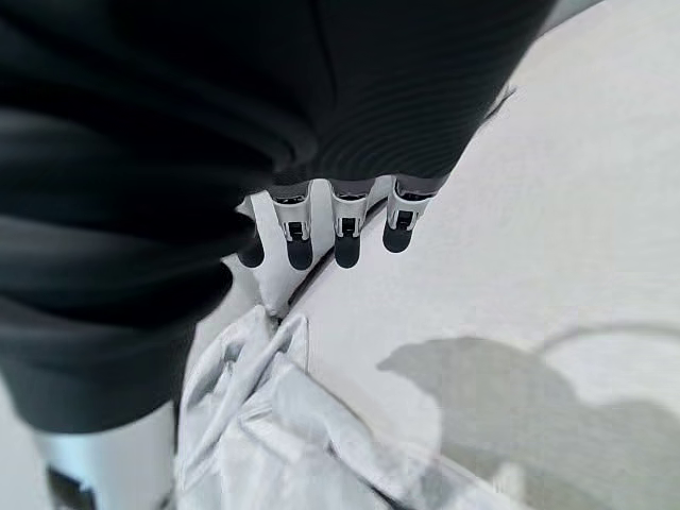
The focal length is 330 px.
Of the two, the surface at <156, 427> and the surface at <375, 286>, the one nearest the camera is the surface at <156, 427>.
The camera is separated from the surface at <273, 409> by 0.28 m.
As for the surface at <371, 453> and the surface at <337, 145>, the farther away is the surface at <371, 453>.
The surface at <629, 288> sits 0.19 m from the camera.
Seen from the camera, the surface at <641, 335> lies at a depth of 0.18 m.
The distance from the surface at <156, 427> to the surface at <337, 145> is 0.07 m.
